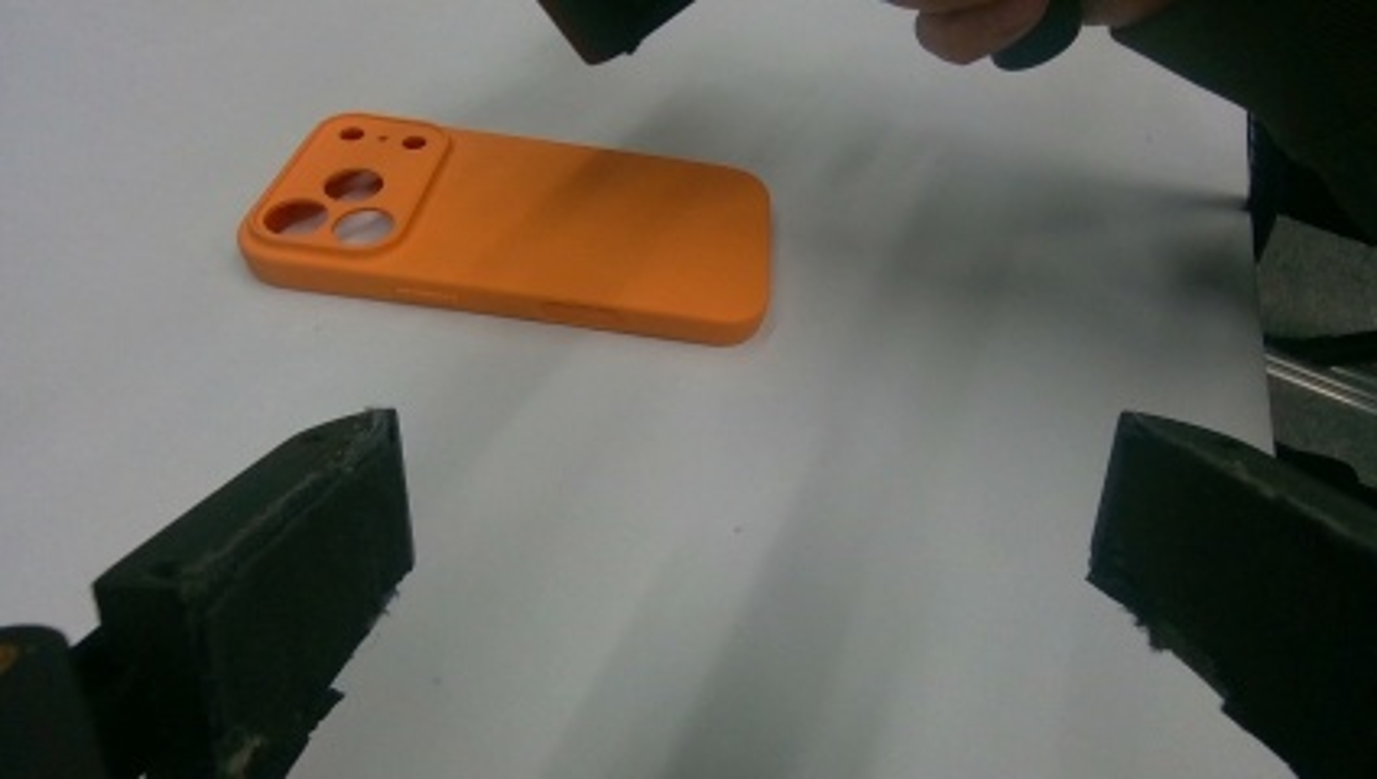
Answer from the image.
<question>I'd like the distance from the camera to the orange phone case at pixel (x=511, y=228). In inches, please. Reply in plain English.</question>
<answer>The orange phone case at pixel (x=511, y=228) is at a depth of 8.3 in.</answer>
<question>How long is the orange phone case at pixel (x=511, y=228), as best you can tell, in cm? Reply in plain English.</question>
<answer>The longest measurement of the orange phone case at pixel (x=511, y=228) is around 15.0 cm.</answer>
